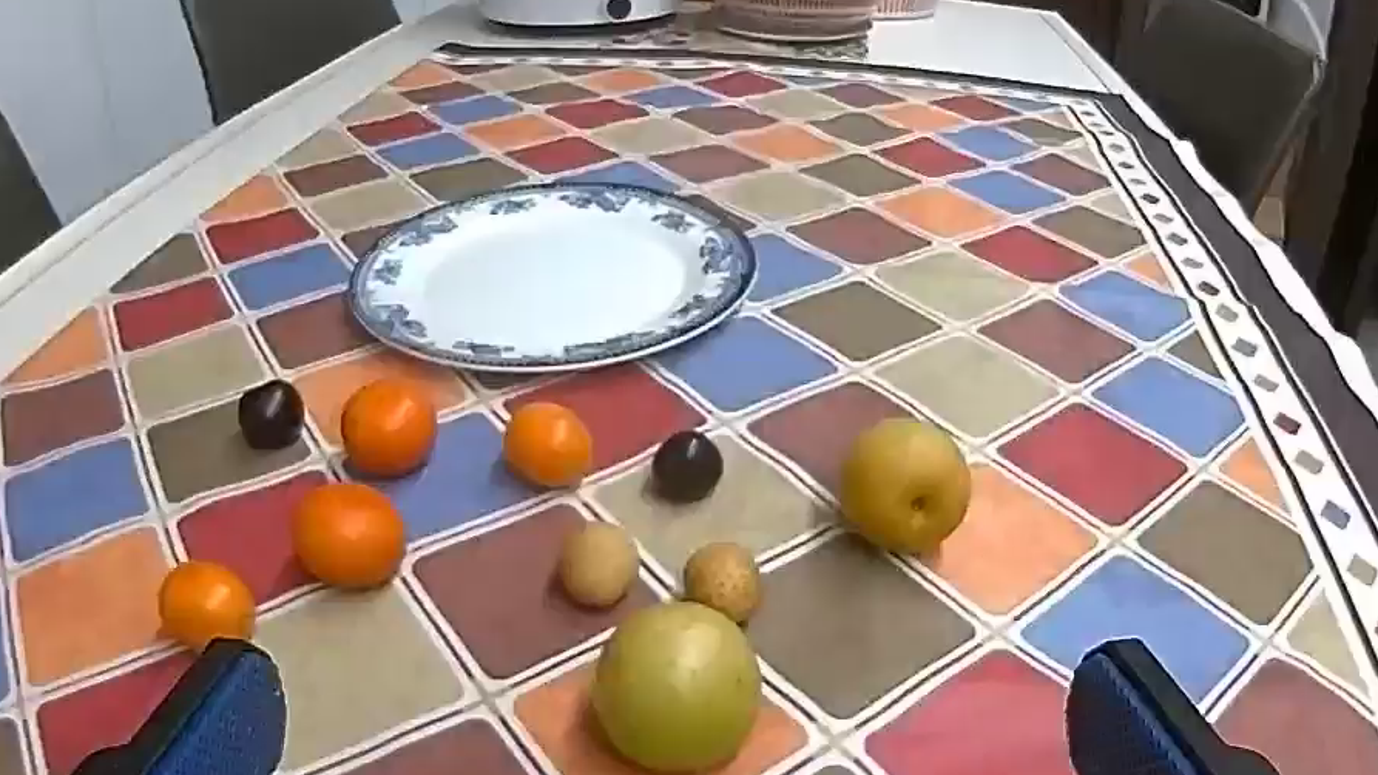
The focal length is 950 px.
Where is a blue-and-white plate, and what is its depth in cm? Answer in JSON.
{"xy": [537, 278], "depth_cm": 51.3}
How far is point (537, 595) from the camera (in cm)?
32.2
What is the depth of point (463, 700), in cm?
28.1
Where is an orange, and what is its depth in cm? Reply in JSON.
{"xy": [349, 536], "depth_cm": 30.5}
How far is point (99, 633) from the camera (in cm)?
29.1
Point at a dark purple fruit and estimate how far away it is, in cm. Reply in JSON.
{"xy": [682, 467], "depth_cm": 35.6}
